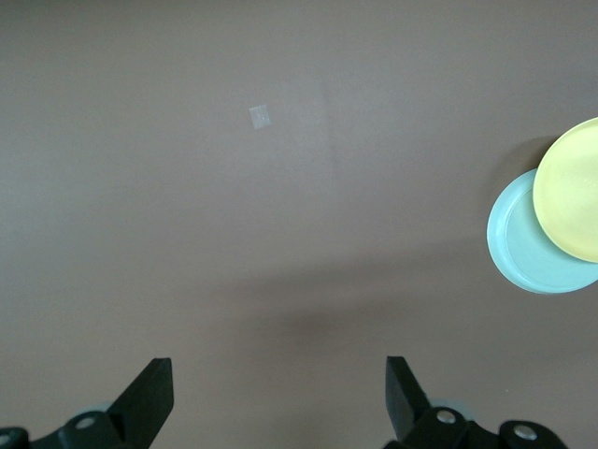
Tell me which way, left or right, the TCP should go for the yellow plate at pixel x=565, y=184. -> right
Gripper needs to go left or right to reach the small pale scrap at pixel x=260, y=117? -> left
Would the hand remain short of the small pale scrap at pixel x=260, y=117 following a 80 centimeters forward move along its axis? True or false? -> false
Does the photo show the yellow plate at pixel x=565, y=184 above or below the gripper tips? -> above
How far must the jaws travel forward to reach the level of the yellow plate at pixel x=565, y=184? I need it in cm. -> 28.2
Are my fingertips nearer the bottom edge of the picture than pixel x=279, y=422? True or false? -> false
